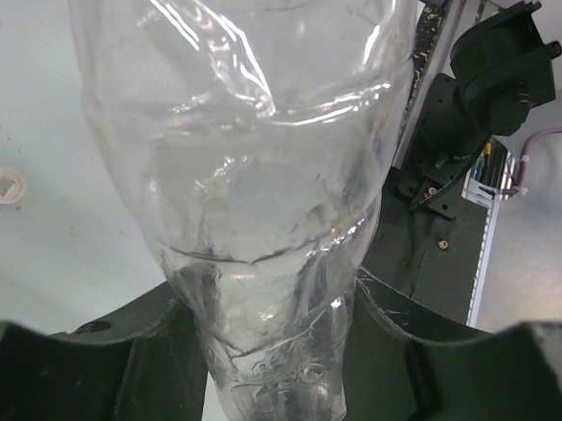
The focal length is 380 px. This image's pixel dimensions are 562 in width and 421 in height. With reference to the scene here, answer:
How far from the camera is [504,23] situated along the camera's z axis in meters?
0.309

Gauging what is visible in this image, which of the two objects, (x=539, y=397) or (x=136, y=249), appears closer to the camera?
(x=539, y=397)

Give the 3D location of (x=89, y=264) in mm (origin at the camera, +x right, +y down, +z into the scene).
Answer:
(-158, 45, 307)

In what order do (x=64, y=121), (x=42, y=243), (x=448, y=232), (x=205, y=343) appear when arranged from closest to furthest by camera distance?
(x=205, y=343), (x=42, y=243), (x=64, y=121), (x=448, y=232)

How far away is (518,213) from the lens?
415 millimetres

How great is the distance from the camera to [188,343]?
9.4cm

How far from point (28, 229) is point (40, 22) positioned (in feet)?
0.771

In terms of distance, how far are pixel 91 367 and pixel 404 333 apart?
0.171 feet

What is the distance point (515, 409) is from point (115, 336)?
63 millimetres

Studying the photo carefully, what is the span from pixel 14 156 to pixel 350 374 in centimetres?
35.4

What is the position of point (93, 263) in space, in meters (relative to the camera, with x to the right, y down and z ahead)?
(-0.156, 0.044, 0.308)

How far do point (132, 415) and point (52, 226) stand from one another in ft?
0.987

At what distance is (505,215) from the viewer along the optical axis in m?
0.410

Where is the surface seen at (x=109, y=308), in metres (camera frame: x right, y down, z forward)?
(-0.137, 0.079, 0.297)

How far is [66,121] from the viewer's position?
354 millimetres

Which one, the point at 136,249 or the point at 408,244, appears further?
the point at 408,244

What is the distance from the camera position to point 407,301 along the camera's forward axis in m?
0.093

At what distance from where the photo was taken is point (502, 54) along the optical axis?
30.4 centimetres

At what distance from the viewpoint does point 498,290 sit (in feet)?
1.219

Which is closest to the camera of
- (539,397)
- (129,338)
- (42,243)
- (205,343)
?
(539,397)

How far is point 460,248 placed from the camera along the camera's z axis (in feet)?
1.244

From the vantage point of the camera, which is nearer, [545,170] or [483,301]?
[483,301]

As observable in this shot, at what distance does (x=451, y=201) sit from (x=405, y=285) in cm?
11.2
